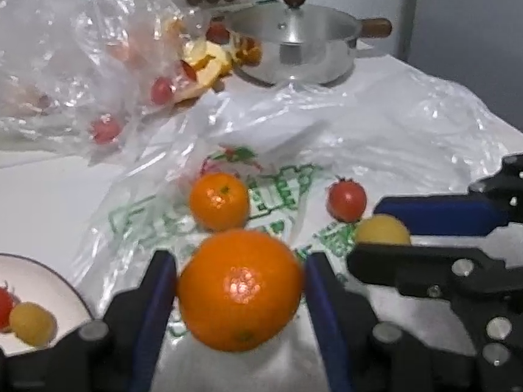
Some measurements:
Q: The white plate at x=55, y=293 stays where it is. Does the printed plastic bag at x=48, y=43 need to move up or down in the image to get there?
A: down
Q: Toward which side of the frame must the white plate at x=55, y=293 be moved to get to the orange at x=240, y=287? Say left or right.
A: right
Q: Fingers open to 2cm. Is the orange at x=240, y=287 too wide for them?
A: yes
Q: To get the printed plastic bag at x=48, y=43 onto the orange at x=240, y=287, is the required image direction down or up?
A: down
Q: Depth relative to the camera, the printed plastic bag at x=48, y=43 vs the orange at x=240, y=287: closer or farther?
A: farther
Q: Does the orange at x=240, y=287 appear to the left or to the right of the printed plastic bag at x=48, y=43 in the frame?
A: right
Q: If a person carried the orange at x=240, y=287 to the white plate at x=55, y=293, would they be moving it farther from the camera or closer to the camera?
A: farther
